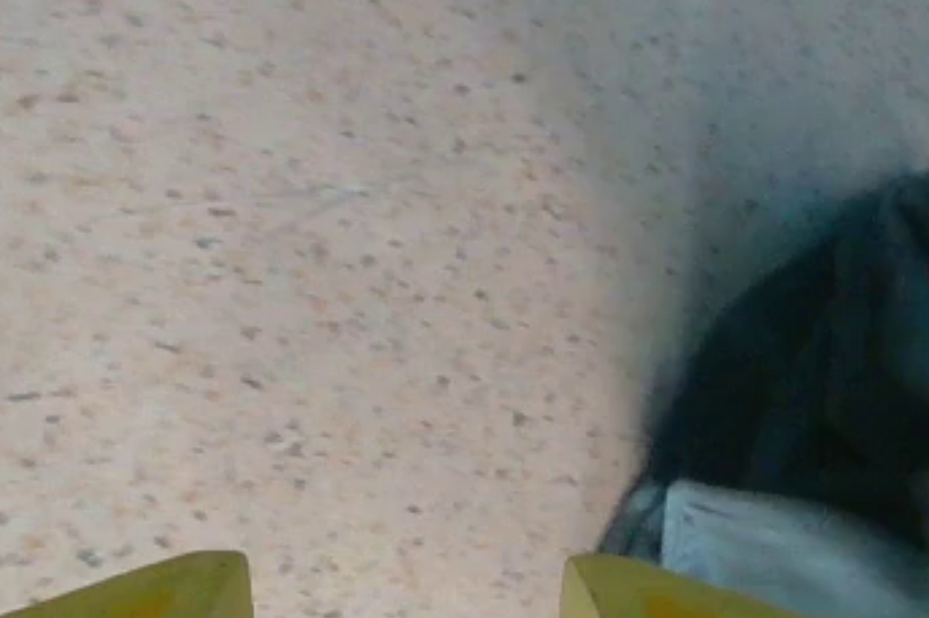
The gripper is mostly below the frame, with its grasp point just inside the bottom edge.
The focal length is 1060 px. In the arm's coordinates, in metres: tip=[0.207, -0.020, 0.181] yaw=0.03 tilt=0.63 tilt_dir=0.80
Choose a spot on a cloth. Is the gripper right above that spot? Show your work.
Cloth: pixel (887, 452)
Going straight down, the gripper lands at: (65, 334)
Gap right in the picture ≈ 0.177 m
Gap up in the picture ≈ -0.029 m
Picture right, in the arm's axes = (cos(yaw), sin(yaw)) = (cos(0.03), sin(0.03)) = (1.000, 0.030)
Picture up, in the arm's axes = (-sin(yaw), cos(yaw)) = (-0.030, 1.000)
Move = gap right · picture right + gap up · picture up = 0.177 · (1.000, 0.030) + (-0.029) · (-0.030, 1.000) = (0.178, -0.024) m
Goal = tip + move = (0.207, -0.020) + (0.178, -0.024) = (0.385, -0.044) m
Distance to move = √(0.178² + (-0.024)²) = 0.180 m
Lined up (within 0.02 m)? 0.180 ≥ 0.02, so no
